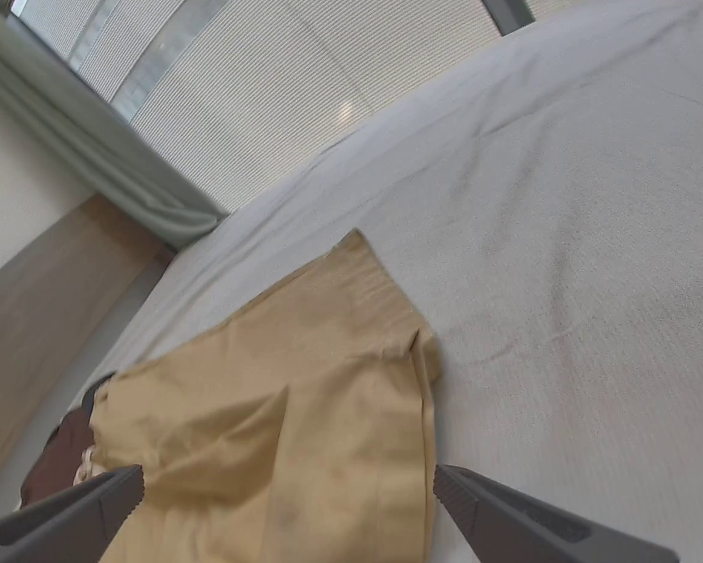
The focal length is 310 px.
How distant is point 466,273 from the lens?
9.03 inches

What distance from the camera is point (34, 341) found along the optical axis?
2.109ft

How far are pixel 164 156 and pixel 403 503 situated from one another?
142.0 cm

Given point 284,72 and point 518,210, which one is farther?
point 284,72

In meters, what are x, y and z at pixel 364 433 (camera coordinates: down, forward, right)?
(0.070, 0.138, 0.008)

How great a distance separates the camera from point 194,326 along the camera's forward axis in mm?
479

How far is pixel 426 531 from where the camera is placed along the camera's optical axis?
111 mm

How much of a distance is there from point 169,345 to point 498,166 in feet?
1.839

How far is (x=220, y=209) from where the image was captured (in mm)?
1210

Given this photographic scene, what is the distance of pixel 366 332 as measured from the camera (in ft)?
0.767

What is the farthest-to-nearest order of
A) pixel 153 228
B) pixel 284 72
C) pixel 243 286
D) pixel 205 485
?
pixel 153 228, pixel 284 72, pixel 243 286, pixel 205 485

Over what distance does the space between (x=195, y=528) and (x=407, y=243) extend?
0.303 m

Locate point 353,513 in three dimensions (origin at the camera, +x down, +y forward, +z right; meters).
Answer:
(0.100, 0.116, 0.005)

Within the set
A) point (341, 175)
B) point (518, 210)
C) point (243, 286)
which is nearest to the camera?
point (518, 210)

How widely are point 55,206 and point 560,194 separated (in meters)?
1.493

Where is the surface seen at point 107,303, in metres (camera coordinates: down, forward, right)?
(0.065, 0.925, -0.883)

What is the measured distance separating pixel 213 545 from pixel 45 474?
17.95 inches

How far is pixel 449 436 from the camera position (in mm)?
149

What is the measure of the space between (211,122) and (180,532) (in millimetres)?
1278

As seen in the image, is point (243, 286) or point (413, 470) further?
point (243, 286)

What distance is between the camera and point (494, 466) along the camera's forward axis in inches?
4.96

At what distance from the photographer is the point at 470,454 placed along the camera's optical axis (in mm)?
136

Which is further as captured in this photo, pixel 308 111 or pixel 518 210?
pixel 308 111
